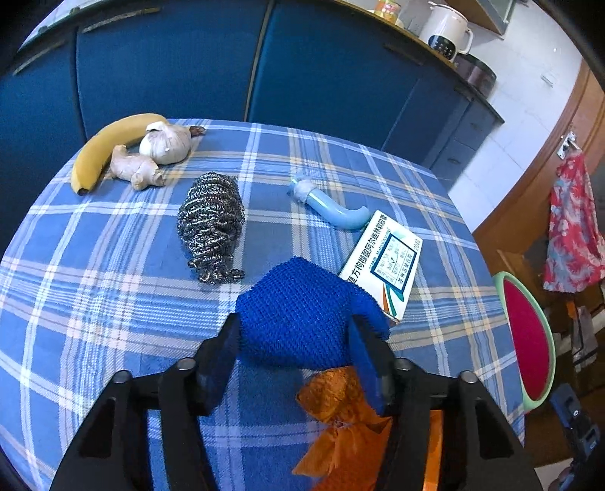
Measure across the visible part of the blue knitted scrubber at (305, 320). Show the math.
Physical size ≈ 5.9 cm
Edge pixels: (269, 270), (338, 367)
Size in the image = √((338 - 269)² + (367 - 270)²) = 119 px
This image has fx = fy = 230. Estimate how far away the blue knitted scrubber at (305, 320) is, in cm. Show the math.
Distance from the camera = focal length × physical size / size in the image = 230 × 5.9 / 119 = 11.4 cm
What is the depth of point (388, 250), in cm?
16.4
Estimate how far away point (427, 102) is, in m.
0.56
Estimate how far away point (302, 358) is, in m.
0.10
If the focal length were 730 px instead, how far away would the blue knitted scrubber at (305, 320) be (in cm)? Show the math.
Distance from the camera = focal length × physical size / size in the image = 730 × 5.9 / 119 = 36.2 cm
